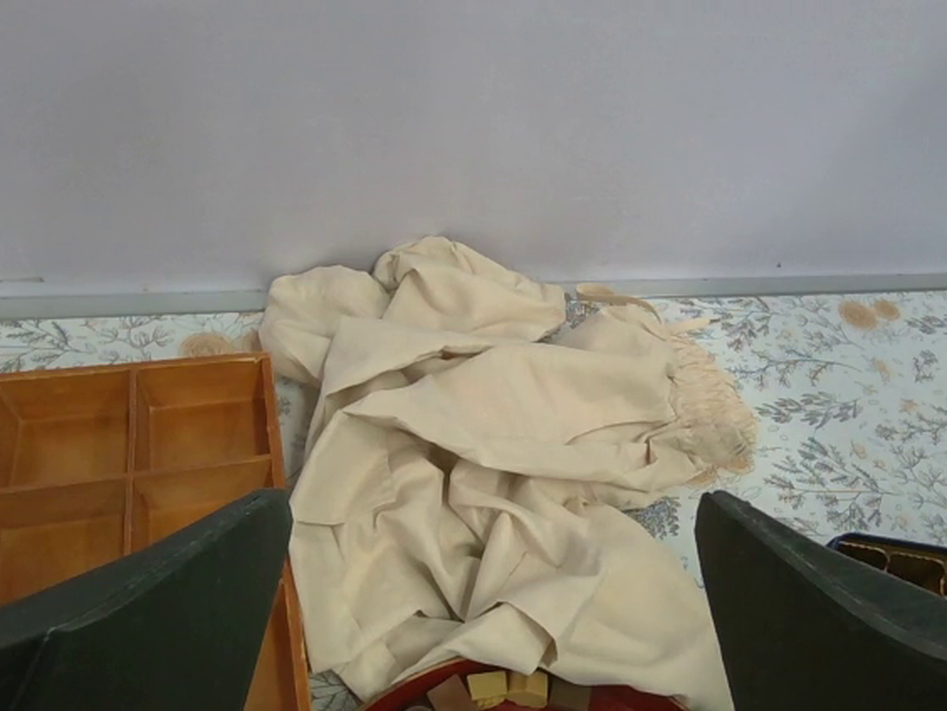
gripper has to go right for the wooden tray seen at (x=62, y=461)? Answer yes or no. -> No
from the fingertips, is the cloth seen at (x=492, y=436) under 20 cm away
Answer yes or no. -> No
